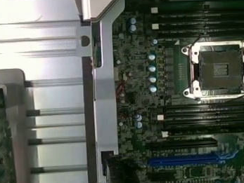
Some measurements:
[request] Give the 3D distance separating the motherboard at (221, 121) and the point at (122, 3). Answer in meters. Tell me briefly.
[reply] distance from the motherboard at (221, 121) to the point at (122, 3) is roughly 0.227 m
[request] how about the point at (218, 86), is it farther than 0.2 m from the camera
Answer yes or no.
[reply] yes
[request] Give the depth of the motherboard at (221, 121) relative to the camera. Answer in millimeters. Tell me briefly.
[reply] The motherboard at (221, 121) appears at a camera distance of 371 mm.
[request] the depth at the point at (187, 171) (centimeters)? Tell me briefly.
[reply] Measured from the camera, the point at (187, 171) is 37.4 cm away.
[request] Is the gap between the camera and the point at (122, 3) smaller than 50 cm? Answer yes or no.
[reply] yes
